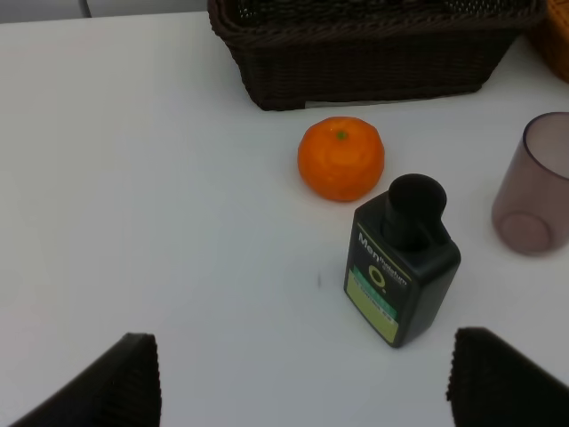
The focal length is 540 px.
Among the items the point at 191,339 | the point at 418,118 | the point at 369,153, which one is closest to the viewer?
the point at 191,339

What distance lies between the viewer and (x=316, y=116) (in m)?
0.532

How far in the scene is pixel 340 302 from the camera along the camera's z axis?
1.340 ft

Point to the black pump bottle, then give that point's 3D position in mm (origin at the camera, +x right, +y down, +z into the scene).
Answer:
(400, 267), at (66, 30, 318)

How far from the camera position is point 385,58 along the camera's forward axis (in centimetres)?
49.0

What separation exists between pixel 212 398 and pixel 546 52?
491mm

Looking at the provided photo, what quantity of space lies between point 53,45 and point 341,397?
1.567 ft

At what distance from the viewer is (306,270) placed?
42.5 cm

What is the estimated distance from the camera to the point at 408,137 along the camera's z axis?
20.31 inches

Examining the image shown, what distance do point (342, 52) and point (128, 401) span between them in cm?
42.4

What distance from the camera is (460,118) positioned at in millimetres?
532

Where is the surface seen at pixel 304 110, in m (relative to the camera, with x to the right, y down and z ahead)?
(0.015, -0.106, 0.537)

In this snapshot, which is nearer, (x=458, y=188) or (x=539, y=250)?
(x=539, y=250)

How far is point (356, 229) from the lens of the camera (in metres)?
0.345

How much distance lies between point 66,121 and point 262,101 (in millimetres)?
189

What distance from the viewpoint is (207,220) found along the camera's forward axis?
1.488 feet

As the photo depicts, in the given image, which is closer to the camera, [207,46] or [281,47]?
[281,47]

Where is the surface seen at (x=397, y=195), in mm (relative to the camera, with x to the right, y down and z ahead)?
(60, -12, 299)

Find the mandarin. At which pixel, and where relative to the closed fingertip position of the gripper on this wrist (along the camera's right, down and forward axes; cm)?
(340, 157), offset (3.8, -7.8, 31.2)
